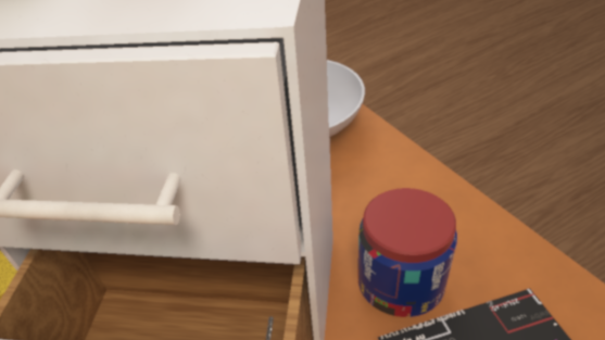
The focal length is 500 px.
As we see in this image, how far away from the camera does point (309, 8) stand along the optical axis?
29.3 cm

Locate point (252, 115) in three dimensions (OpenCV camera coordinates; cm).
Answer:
(-2.6, -2.8, 25.9)

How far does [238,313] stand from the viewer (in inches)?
19.86

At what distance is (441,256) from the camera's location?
0.448m

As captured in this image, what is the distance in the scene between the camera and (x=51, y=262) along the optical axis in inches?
17.17

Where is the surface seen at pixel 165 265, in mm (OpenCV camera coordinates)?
(-138, 96, 489)

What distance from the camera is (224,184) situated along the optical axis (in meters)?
0.295

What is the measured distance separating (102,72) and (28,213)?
0.099 meters

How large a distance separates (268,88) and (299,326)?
0.639ft

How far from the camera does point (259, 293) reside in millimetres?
505

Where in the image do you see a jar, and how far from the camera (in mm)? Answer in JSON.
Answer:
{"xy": [405, 251], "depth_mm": 434}

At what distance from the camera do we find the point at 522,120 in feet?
5.672

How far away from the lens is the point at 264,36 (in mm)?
242
